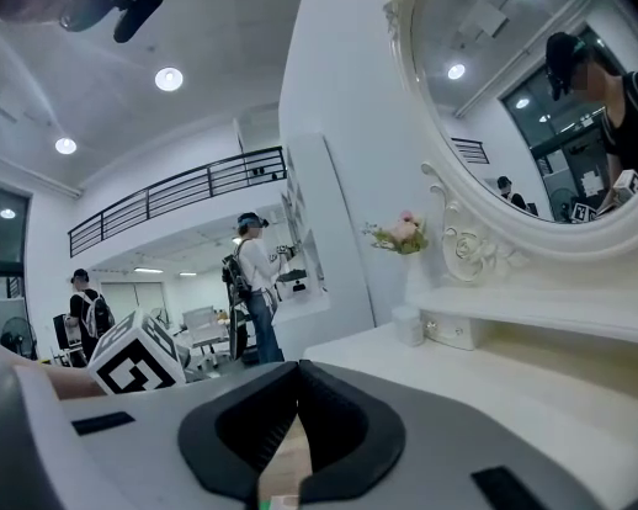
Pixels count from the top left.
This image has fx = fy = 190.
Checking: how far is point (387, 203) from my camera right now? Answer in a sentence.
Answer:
It's about 700 millimeters away.
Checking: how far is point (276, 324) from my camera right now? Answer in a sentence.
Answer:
It's about 977 millimeters away.
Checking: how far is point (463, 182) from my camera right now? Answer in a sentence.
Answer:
It's about 334 millimeters away.
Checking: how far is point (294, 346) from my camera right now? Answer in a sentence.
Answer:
It's about 975 millimeters away.
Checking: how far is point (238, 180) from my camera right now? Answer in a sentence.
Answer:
It's about 3269 millimeters away.
